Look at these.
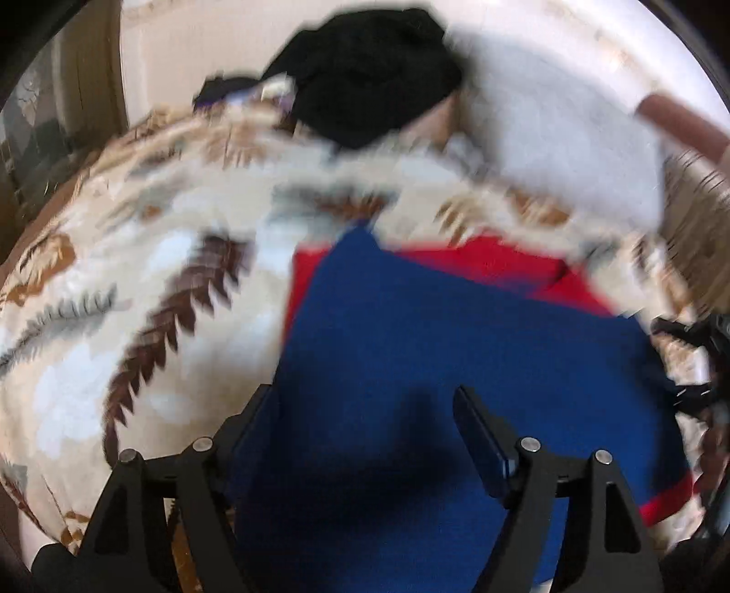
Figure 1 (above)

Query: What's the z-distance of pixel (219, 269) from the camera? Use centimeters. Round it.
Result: ~20 centimeters
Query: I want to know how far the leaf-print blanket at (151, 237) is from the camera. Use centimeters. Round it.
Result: ~20 centimeters
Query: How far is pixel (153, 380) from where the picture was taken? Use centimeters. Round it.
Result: ~14 centimeters
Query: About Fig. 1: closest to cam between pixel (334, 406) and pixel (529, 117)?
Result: Pixel (334, 406)
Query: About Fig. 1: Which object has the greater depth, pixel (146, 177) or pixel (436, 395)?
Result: Pixel (146, 177)
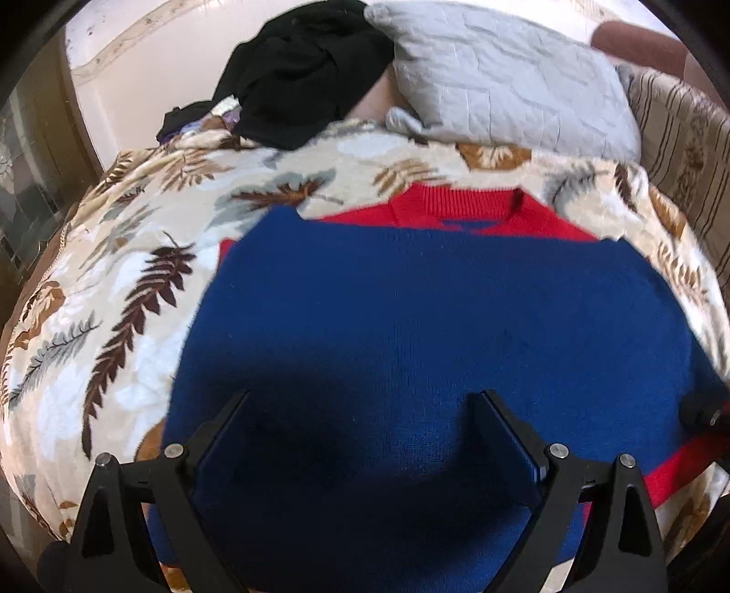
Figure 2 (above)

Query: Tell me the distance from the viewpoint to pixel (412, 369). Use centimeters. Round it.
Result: ~13 centimeters
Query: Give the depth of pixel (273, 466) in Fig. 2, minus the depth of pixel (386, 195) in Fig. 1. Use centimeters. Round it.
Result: -21 centimeters
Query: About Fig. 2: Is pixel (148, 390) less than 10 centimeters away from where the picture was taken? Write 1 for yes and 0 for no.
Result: 0
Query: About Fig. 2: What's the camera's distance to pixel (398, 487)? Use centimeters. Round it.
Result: ~10 centimeters
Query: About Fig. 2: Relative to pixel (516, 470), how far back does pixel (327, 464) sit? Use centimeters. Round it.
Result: ~3 centimeters
